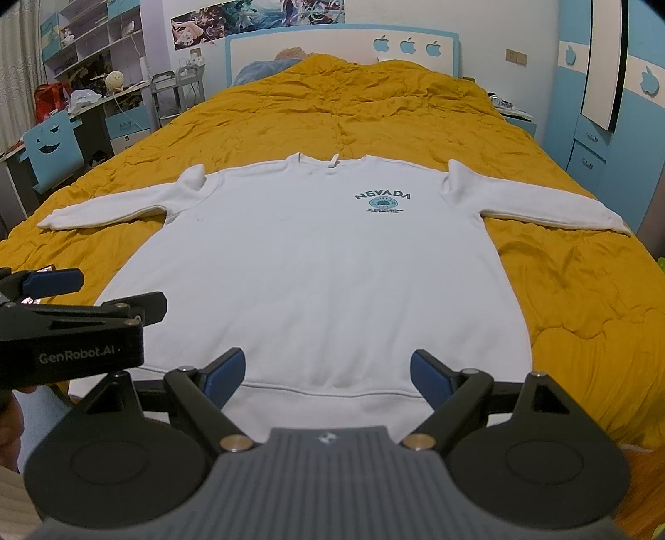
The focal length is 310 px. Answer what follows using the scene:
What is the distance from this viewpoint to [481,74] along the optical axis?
1.63m

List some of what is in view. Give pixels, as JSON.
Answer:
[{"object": "hem band", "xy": [324, 411]}]

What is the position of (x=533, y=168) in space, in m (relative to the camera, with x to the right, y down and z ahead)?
(0.546, -0.297, 0.658)

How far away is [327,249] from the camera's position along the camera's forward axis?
0.40 m

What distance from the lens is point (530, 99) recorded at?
165.7cm

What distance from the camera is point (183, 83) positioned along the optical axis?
157.9cm

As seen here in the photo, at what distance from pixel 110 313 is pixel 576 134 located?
93.46 inches

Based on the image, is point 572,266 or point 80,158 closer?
point 572,266

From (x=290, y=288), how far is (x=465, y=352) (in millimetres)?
192

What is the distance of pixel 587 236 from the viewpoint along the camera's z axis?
43.5cm

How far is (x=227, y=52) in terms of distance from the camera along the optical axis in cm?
169.4

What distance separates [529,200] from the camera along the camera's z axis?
505 mm

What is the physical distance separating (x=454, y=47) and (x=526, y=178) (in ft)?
5.33

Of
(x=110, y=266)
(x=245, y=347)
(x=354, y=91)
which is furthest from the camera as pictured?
(x=354, y=91)

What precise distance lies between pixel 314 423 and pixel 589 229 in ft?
2.01

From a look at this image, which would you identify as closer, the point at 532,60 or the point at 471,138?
the point at 471,138

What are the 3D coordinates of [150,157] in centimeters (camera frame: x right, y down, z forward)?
(-56.9, -39.3, 82.0)

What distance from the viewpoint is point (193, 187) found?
1.914 ft
